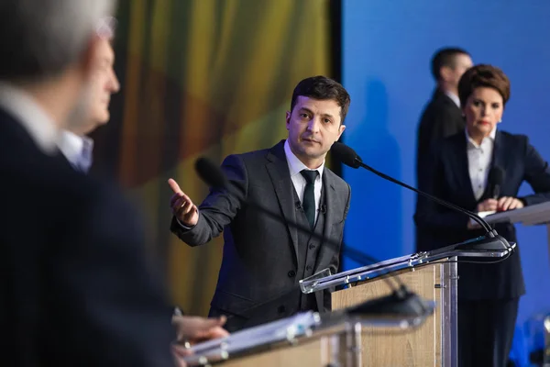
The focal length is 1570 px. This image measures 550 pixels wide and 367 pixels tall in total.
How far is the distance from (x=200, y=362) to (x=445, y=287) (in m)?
2.72

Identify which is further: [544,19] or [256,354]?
[544,19]

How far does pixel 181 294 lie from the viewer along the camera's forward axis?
31.1ft

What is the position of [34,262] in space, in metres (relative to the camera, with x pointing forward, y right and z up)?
(1.85, -0.28, -0.09)

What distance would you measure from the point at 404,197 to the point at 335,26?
47.5 inches

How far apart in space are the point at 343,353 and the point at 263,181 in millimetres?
3367

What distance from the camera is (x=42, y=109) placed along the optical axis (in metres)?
2.05

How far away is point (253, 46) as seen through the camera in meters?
9.79

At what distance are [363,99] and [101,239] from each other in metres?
8.32

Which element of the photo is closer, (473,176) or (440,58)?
(473,176)

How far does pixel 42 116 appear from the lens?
2051mm

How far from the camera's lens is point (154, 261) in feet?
6.60

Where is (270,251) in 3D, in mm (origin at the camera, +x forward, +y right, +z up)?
(6305, -17, -274)

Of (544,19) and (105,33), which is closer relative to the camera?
(105,33)

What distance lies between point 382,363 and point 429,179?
307 centimetres

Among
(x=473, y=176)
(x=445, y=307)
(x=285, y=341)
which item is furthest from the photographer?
(x=473, y=176)

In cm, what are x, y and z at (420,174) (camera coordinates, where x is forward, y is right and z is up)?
(877, 81, 5)

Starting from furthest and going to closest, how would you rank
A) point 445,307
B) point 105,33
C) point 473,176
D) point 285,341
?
point 473,176
point 445,307
point 285,341
point 105,33

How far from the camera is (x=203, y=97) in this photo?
958cm

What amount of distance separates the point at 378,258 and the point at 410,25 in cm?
156

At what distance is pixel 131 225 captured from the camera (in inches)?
75.4

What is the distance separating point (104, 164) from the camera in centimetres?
916

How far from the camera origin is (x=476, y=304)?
8.04 metres
